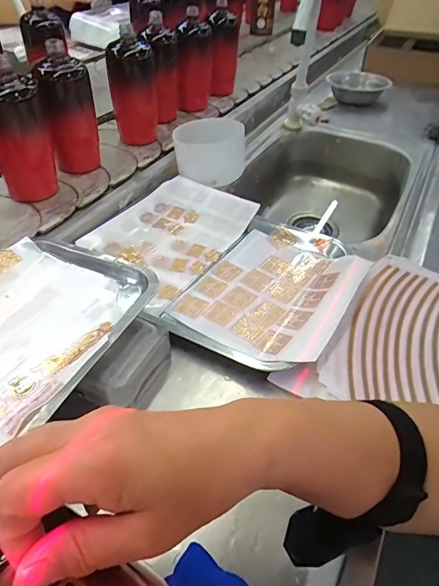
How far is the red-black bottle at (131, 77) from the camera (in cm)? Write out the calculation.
Edges: (125, 23), (141, 146)
Physical size ≈ 23.5 cm
Size in pixels = √((141 - 125)² + (146 - 23)²) = 124 px
Focal length ≈ 400 px
Distance = focal length · physical size / size in pixels = 400 · 23.5 / 124 = 75.8 cm
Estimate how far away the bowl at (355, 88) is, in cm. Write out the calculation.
Edges: (328, 83), (392, 83)
Physical size ≈ 19.1 cm
Size in pixels = 392 - 328 = 64 px
Distance = focal length · physical size / size in pixels = 400 · 19.1 / 64 = 119.4 cm
